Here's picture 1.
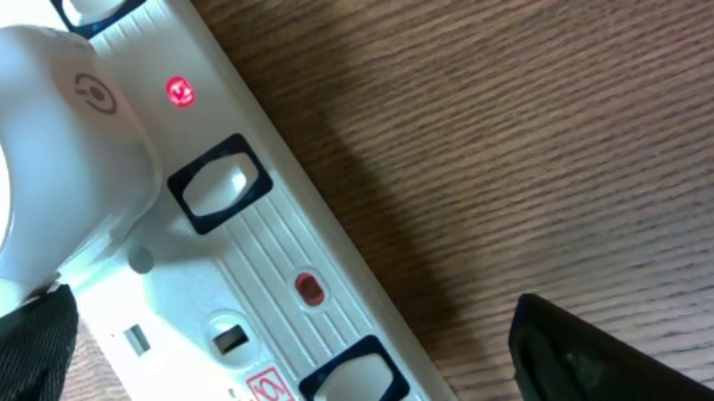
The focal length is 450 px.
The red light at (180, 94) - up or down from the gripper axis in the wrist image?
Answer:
up
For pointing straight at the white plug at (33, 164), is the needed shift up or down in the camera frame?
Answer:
up
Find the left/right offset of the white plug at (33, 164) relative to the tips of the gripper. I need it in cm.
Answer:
left by 4.4
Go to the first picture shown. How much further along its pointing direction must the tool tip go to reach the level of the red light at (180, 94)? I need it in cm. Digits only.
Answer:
2.8
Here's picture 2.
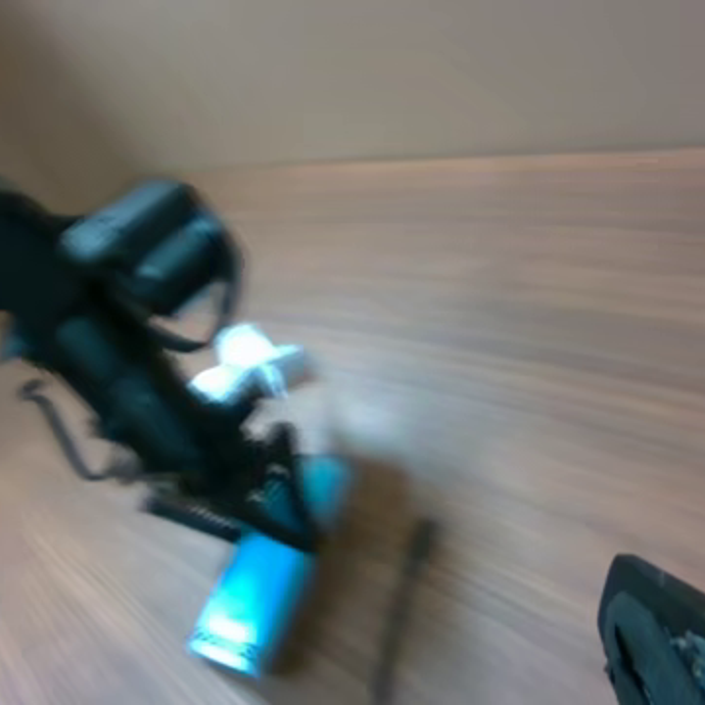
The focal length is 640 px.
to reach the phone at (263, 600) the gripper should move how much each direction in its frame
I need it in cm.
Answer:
left by 2.1; down by 20.7; forward by 19.7
